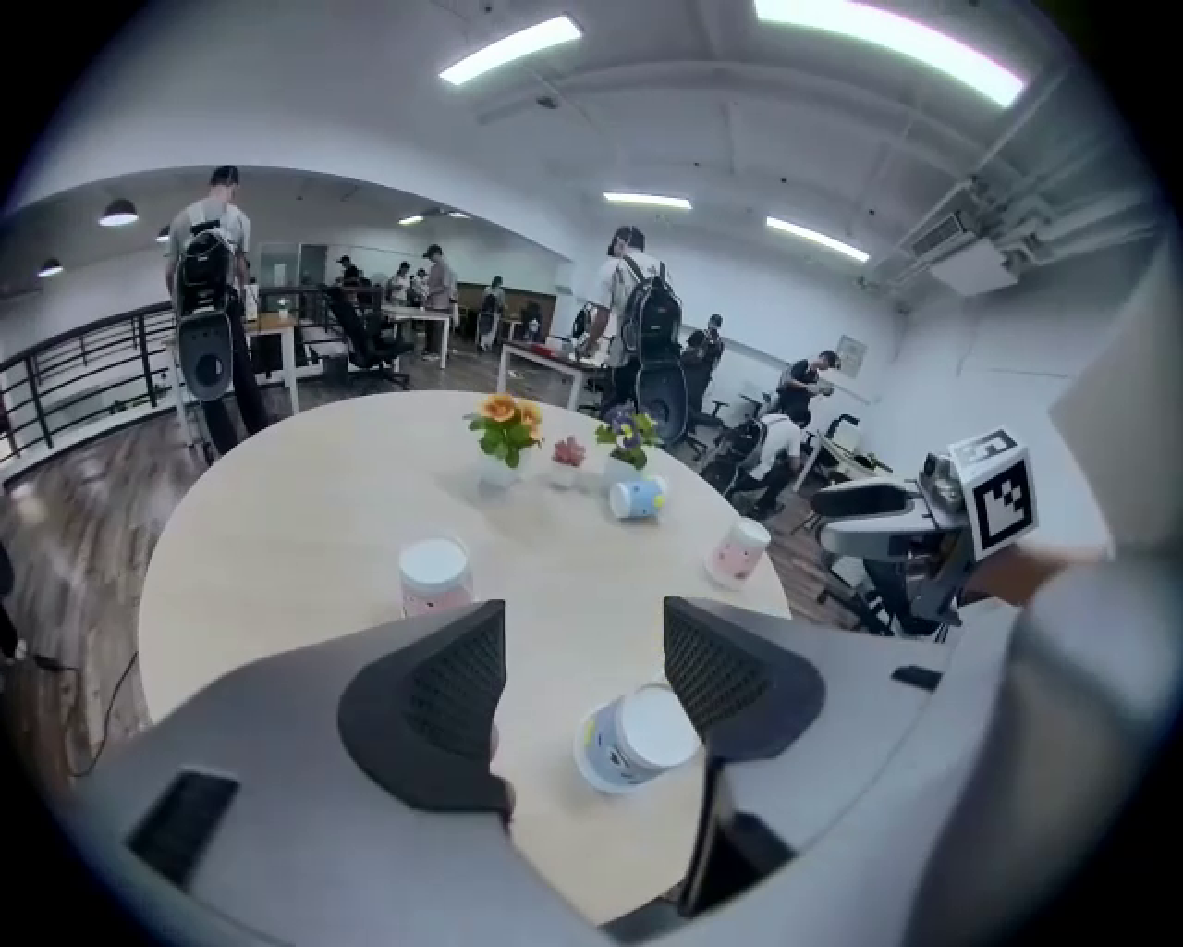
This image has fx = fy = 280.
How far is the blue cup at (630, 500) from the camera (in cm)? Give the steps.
Physical span ≈ 9.0 cm
Opposite edges: (610, 504), (666, 494)
Apparent span = √((666 − 610)² + (504 − 494)²) = 57 px
Distance from the camera = focal length × physical span ÷ apparent span = 280 × 9.0 ÷ 57 = 44.2 cm
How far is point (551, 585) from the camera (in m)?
0.30
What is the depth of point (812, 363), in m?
2.51
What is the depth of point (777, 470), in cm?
203.6
